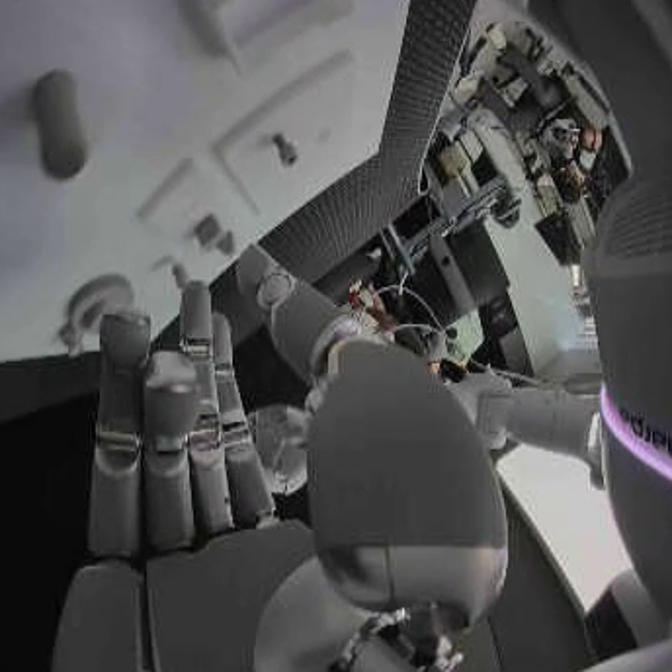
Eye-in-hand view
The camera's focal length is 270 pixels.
**Find the distance between the spot at pixel (419,288) and the camera.
(1) 85.1in (2) 56.0in (3) 196.6in (4) 129.4in**
(2)

**Find the distance between the spot at pixel (278,243) and the camera.
(1) 53.8in (2) 14.5in (3) 7.5in (4) 28.0in**
(2)

**Find the distance between the spot at pixel (268,167) and the camera.
(1) 4.8in (2) 13.4in (3) 8.0in**
(3)

**Find the distance between the spot at pixel (290,126) and the camera.
(1) 6.9in (2) 3.1in (3) 1.4in (4) 15.1in**
(1)

**Find the distance between the spot at pixel (129,249) and the camera.
(1) 6.2in (2) 26.3in (3) 3.0in (4) 12.8in**
(1)

